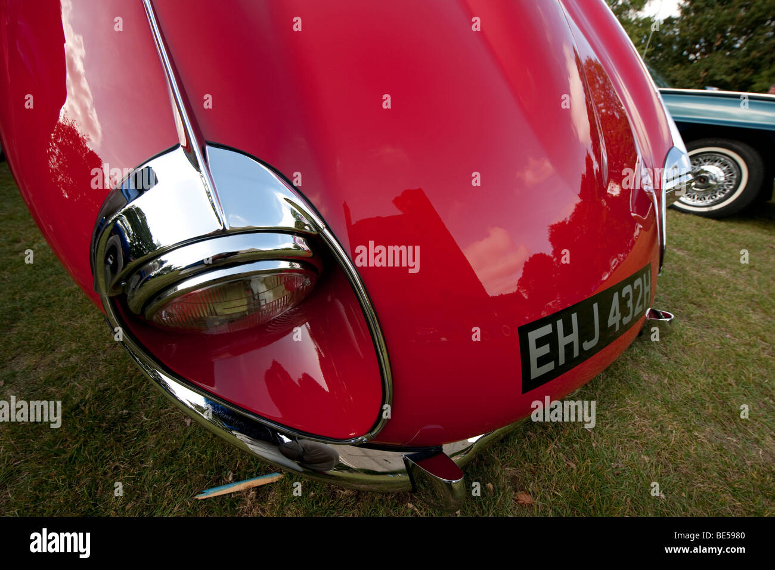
Say whether pixel x=92, y=17 sits closer to the lens than the chrome headlight surround @ x=209, y=247 does.
[1] No
[2] Yes
[1] No
What depth does the camera see the wooden stick on grass @ x=239, y=485 at?
[1] 25.5 centimetres
[2] 13.9 centimetres
[3] 86.5 centimetres
[4] 47.0 centimetres
[3] 86.5 centimetres
Please tell me the depth of the headlight glass lens @ x=235, y=302 as seen from the camera.
[1] 25.0 centimetres
[2] 49.3 centimetres
[2] 49.3 centimetres
